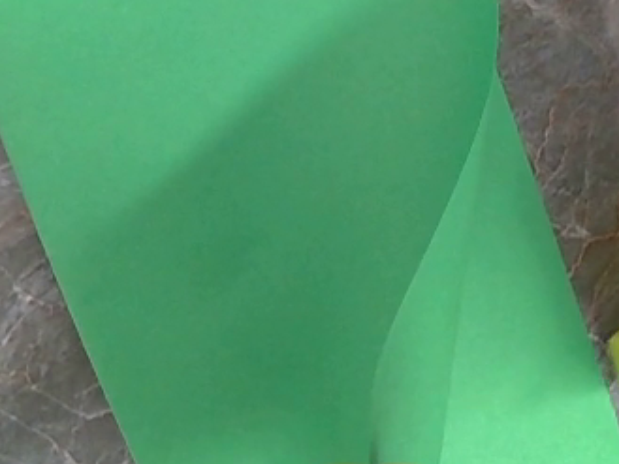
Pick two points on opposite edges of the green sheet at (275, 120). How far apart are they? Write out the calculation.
True size ≈ 9.7 cm
Opposite edges: (35, 218), (495, 32)
Apparent size = sqrt((495 - 35)^2 + (218 - 32)^2) = 496 px
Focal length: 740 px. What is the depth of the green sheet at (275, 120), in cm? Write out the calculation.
Distance = focal length * true size / apparent size = 740 * 9.7 / 496 = 14.5 cm
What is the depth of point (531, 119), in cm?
15.7
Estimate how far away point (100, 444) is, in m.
0.130
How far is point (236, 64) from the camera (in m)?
0.139
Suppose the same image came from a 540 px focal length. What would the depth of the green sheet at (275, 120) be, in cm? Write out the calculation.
Distance = focal length * true size / apparent size = 540 * 9.7 / 496 = 10.6 cm
